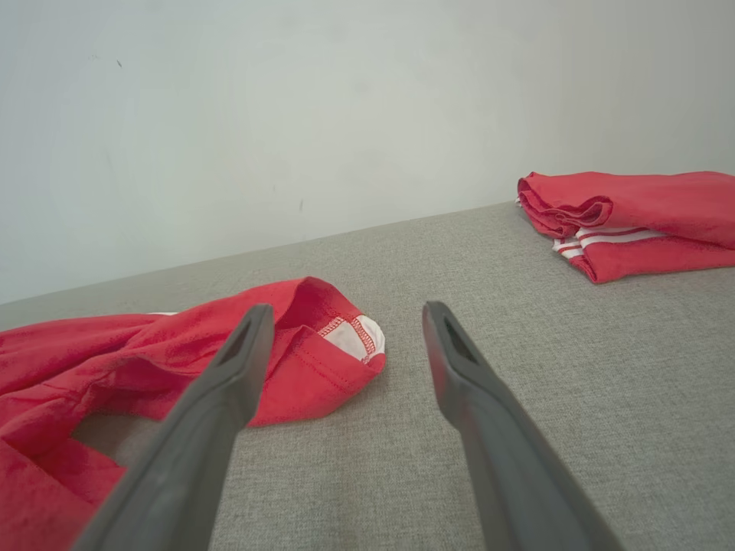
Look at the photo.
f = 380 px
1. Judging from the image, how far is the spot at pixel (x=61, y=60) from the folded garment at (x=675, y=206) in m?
0.724 m
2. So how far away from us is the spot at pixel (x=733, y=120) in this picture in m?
0.528 m
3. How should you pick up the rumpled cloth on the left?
Pinch a raised fold gently, then lift slowly.
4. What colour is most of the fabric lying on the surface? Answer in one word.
Red
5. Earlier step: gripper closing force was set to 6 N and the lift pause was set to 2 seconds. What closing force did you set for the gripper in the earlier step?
I set the gripper closing force to 6 N.
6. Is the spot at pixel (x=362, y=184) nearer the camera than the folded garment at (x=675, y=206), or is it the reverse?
The folded garment at (x=675, y=206)
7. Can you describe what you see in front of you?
Two pieces of fabric with pale trim lie on a flat, textured surface, with a plain wall behind it. The one on the left is loosely spread and rumpled, while the one at the upper right is folded more compactly. My two gripper fingers are in the foreground, held apart with nothing between them.
